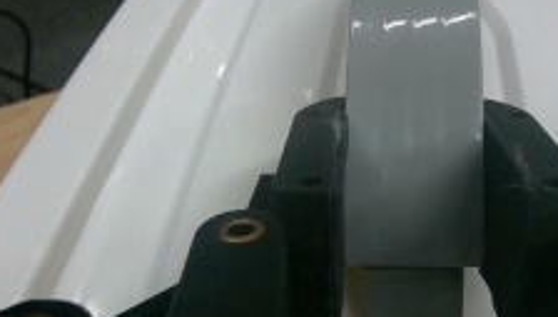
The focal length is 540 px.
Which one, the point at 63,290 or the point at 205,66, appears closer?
the point at 63,290

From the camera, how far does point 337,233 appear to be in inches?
3.16

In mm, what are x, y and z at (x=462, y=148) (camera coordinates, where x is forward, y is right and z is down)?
(90, 31, -2)

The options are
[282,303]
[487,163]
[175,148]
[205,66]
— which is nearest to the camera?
[282,303]

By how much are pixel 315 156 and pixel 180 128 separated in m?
0.053

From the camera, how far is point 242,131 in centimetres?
12.8

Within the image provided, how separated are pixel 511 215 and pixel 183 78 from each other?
3.65 inches

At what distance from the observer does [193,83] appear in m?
0.141

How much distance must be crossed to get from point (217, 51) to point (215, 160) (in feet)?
0.142

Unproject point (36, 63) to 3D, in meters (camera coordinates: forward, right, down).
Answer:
(1.497, -0.623, -0.249)

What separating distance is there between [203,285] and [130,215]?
5.2cm

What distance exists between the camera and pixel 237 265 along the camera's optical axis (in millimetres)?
67

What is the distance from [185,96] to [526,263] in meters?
0.091

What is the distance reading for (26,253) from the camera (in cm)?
10.2

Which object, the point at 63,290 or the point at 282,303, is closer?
the point at 282,303

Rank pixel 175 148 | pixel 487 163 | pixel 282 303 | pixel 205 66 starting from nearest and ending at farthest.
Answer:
pixel 282 303, pixel 487 163, pixel 175 148, pixel 205 66

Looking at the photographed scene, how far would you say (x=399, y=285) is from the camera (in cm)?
9.8

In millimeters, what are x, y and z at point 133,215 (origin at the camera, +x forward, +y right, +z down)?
(111, -28, 11)

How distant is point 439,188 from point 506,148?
1.4 cm

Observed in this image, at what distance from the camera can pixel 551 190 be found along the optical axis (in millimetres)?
71

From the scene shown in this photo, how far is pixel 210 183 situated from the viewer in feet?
0.383

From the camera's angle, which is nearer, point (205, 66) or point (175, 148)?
point (175, 148)

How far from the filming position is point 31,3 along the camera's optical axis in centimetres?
168.0
